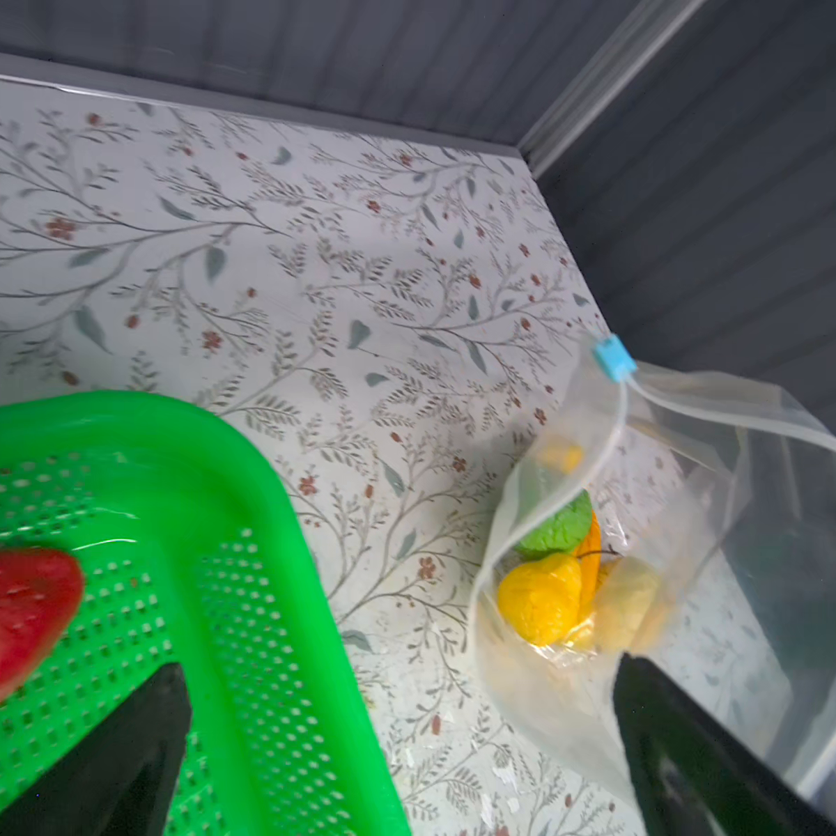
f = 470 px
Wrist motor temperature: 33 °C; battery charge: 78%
Question: Along the approach direction, how far is the zipper located at (614, 359) past the fingertips? Tell me briefly.
Answer: Roughly 9.7 cm ahead of the tips.

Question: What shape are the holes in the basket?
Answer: Small and round

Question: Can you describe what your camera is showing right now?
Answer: A green perforated basket with a red object in it sits on a white surface with a floral pattern, next to an open translucent zip bag holding yellow, green and orange items.

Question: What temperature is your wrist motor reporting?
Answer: 33 °C

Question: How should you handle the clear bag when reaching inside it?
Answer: Gently, without snagging its thin plastic

Question: What's the lateral misalignment of the zipper located at (614, 359) relative to the jaws? Tell me briefly.
Answer: Looks like 7.8 cm right.

Question: Quick sanity check: is the yellow-orange fruit located at (536, 598) closer than 46 cm to the end effector tips?
Answer: yes

